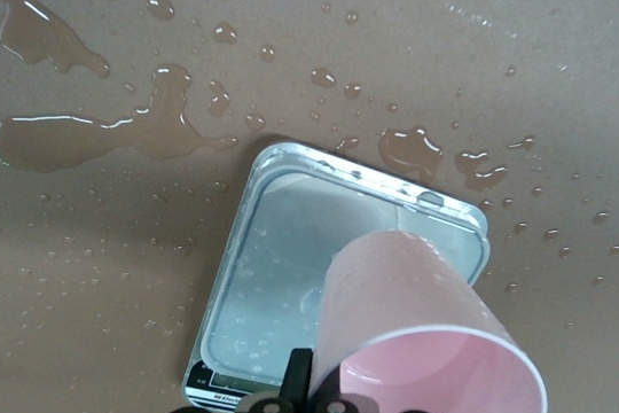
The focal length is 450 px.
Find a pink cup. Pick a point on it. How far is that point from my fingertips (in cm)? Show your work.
Where the fingertips would meet: pixel (315, 392), depth ≈ 16.4 cm
Pink cup: pixel (443, 351), depth ≈ 19.2 cm
Ahead = object depth - fingertip depth = 19.2 - 16.4 = 2.8 cm
Right of the fingertips ≈ 5.4 cm
Down from the fingertips ≈ -0.7 cm
Straight-line distance = √(ahead² + right² + down²) = √(2.8² + 5.4² + (-0.7)²) = 6.1 cm
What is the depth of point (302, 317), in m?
0.264
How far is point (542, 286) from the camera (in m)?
0.325
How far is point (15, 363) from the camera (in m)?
0.303
